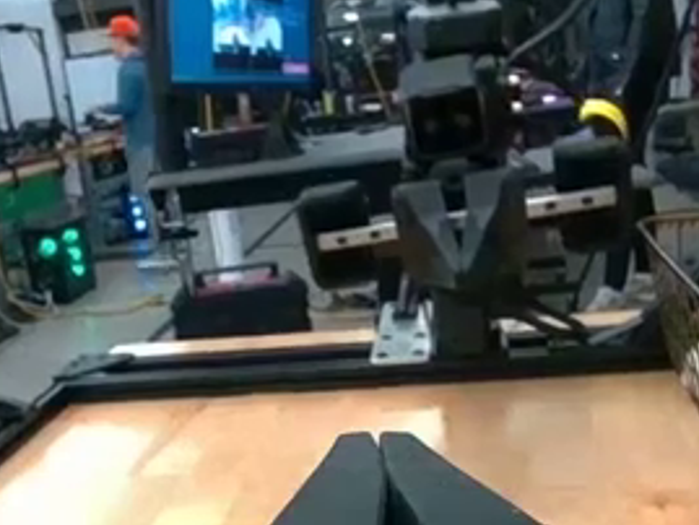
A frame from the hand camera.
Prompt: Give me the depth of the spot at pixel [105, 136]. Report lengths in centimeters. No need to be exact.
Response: It's 607 cm away.

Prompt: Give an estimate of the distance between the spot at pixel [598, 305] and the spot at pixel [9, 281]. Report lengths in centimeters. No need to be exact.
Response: Around 501 cm.

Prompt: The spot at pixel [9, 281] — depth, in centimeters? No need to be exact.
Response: Estimated at 521 cm.

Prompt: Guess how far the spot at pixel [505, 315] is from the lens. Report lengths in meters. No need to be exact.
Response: It's roughly 0.73 m from the lens.

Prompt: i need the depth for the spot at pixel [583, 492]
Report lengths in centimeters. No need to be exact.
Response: Roughly 50 cm.

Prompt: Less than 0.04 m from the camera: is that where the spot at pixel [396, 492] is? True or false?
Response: False.

